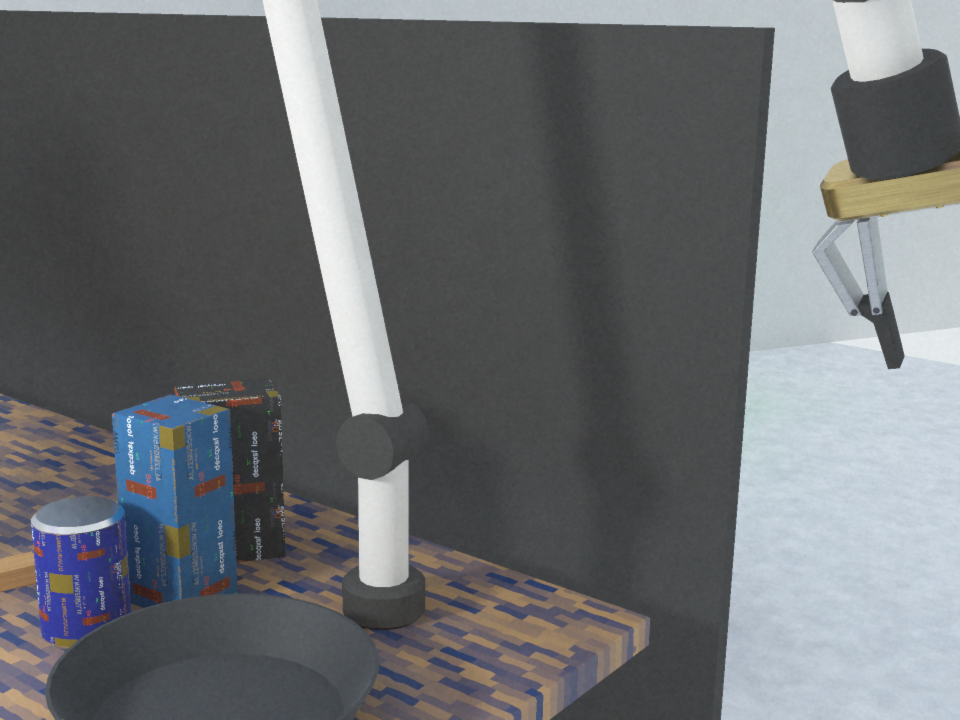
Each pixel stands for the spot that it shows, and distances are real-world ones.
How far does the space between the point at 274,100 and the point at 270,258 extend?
18.7 cm

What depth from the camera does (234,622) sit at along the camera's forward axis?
3.341 feet

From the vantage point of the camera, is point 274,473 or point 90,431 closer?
point 274,473

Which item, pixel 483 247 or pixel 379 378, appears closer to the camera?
pixel 379 378

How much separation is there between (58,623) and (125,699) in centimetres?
11.1

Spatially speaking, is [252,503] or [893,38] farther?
[252,503]

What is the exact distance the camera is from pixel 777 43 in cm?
480.8

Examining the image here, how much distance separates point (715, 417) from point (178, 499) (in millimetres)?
491

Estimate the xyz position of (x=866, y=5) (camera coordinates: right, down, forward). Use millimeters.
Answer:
(226, -207, 721)

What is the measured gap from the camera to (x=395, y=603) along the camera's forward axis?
1055 millimetres

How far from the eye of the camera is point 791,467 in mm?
3828

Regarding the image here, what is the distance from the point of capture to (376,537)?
3.453 ft

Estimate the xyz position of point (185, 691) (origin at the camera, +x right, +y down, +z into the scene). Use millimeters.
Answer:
(-228, 257, 956)

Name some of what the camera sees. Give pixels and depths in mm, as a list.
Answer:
- can (80, 567): 999 mm

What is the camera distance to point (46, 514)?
3.334ft

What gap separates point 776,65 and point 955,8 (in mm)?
916

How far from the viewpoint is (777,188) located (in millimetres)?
4985

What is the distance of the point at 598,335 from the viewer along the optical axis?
1.214 meters
